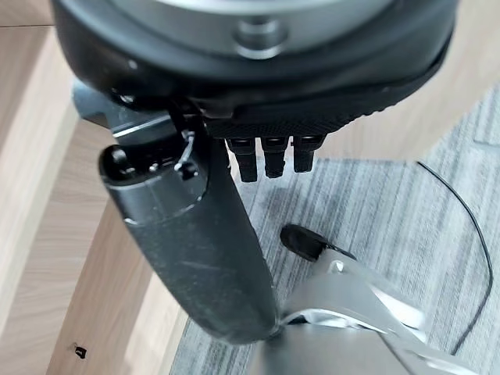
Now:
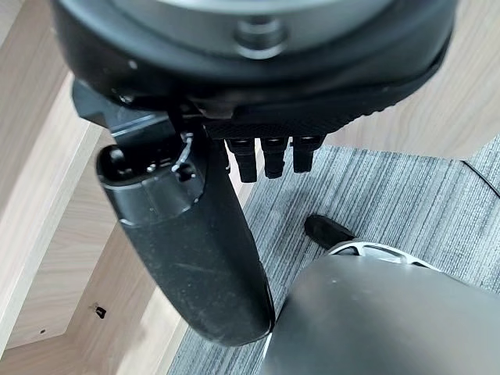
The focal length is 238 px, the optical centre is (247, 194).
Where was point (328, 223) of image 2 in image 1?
[302, 231]
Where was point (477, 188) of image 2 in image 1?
[432, 185]
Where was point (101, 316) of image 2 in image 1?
[82, 357]
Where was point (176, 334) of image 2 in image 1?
[163, 364]
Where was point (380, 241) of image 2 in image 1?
[351, 244]
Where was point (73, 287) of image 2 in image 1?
[48, 329]
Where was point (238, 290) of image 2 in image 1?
on the gripper
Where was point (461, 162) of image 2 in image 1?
[414, 162]
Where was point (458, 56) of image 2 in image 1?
hidden
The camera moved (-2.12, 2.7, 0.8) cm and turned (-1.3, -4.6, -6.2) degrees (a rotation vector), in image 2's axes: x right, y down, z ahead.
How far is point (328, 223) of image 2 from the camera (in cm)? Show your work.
Same point in image 1: (302, 231)
Lens distortion: small
Corrected for the turn = (302, 231) rotated by (1.3, 4.6, 6.2) degrees = (318, 233)
Disparity in x = 318 - 328 = -10 px
Pixels from centre = 318 - 247 = 71 px
Depth = (focal length * move right - pixels from centre * move ahead) / disparity = (238 * (-2.12) - 71 * 0.8) / (-10) = (-504.56 - 56.8) / (-10) = -561.36 / (-10) = 56.1 cm
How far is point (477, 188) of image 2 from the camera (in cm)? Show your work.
Same point in image 1: (432, 185)
Lens distortion: small
Corrected for the turn = (432, 185) rotated by (1.3, 4.6, 6.2) degrees = (465, 201)
Disparity in y = 201 - 188 = 13 px
Pixels from centre = 201 - 194 = 7 px
Depth = (focal length * move down - pixels from centre * move ahead) / disparity = (238 * 2.7 - 7 * 0.8) / 13 = (642.6 - 5.6) / 13 = 637 / 13 = 49.0 cm
